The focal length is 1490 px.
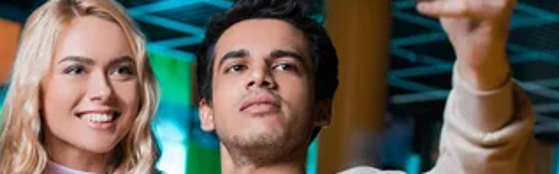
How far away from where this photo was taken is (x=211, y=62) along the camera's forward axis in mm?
2432

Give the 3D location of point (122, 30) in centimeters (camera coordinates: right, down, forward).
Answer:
(-30, -11, 282)

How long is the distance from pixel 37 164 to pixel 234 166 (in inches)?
25.4

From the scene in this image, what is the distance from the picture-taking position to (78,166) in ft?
9.32

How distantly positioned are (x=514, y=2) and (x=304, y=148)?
2.75ft

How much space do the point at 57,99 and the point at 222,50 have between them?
0.51 m

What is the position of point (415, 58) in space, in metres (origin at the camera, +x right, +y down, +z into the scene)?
(0.77, -0.16, 8.48)

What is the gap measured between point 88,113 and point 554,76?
6.34 meters

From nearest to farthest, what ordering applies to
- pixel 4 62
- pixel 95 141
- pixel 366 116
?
pixel 95 141 → pixel 366 116 → pixel 4 62

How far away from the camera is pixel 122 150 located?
2.87 metres

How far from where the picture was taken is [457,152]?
1.67m

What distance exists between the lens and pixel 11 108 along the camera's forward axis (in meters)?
2.86

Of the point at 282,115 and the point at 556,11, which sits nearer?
the point at 282,115

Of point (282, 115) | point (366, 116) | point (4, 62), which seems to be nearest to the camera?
point (282, 115)

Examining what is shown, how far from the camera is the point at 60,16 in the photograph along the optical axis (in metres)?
2.82

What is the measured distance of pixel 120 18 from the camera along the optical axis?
2.83 metres

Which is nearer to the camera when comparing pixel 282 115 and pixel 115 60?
pixel 282 115

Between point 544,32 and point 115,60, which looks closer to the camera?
point 115,60

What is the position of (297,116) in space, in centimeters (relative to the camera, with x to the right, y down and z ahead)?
(3, 5, 226)

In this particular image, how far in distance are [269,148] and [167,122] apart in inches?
231

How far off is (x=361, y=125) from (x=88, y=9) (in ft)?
11.6

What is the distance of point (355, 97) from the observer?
20.5ft

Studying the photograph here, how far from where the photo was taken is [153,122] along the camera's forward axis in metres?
2.92
